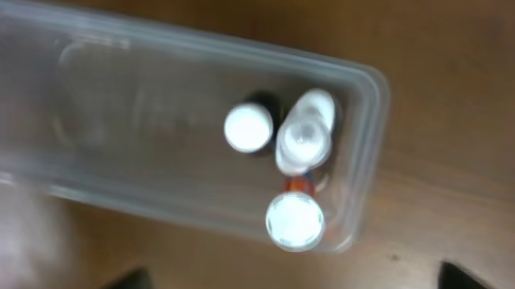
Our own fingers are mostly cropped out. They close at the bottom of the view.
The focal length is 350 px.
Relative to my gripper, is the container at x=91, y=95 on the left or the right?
left
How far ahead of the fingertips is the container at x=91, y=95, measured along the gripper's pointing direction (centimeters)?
26.7
